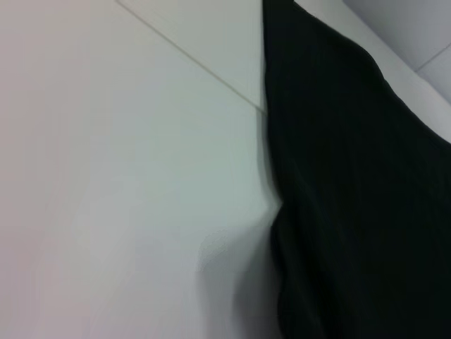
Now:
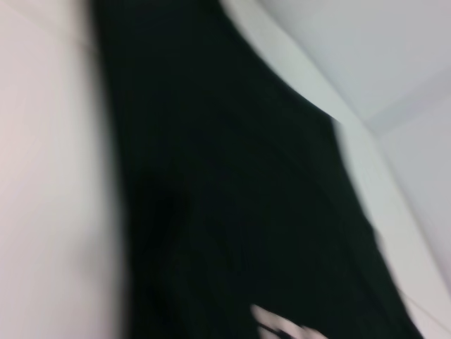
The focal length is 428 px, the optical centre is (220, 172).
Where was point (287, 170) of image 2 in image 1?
[440, 214]
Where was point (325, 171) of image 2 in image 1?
out of view
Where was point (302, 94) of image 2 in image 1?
[437, 133]
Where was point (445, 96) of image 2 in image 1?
out of view
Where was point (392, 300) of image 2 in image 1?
out of view
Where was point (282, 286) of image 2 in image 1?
out of view
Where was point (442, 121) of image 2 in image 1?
out of view
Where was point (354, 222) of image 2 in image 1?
out of view
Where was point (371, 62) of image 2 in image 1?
out of view
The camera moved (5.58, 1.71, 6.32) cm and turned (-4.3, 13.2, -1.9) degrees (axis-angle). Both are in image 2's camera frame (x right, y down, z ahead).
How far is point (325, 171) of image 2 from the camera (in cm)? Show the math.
In image 1: out of view, so can't triangulate
Depth ≈ 59.2 cm
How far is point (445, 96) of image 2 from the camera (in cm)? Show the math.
In image 1: out of view, so can't triangulate
Depth ≈ 108.1 cm
